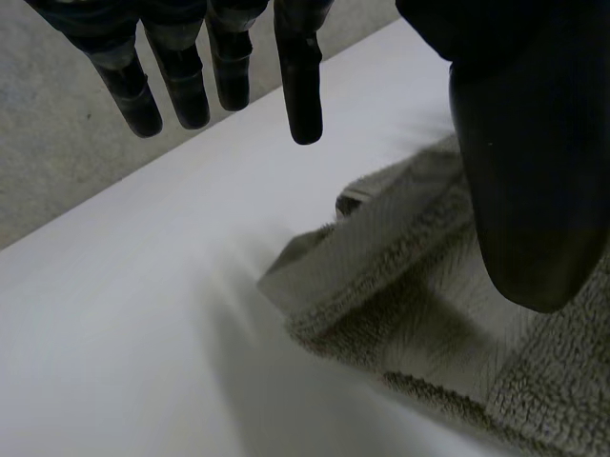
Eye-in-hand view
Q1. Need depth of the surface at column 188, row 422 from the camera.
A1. Depth: 0.200 m.

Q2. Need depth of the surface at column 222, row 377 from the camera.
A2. Depth: 0.213 m.

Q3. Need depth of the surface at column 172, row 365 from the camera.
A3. Depth: 0.235 m.

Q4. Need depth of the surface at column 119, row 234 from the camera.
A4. Depth: 0.419 m.

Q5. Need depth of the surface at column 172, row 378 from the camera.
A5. Depth: 0.228 m.

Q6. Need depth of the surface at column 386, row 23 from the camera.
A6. Depth: 0.706 m.

